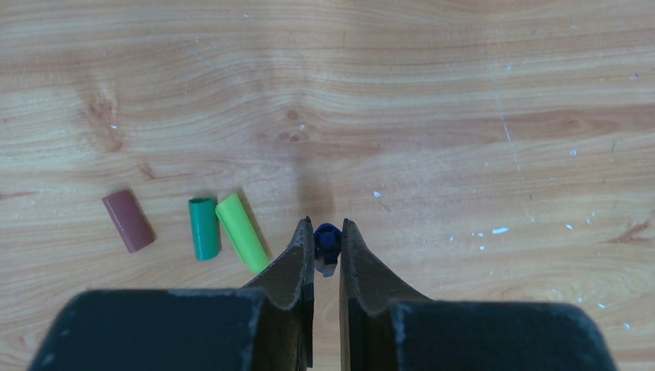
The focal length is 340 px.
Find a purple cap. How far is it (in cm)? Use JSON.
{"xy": [121, 205], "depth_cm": 16.2}
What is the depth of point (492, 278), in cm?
18.4
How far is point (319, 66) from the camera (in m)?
0.160
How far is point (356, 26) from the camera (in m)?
0.156
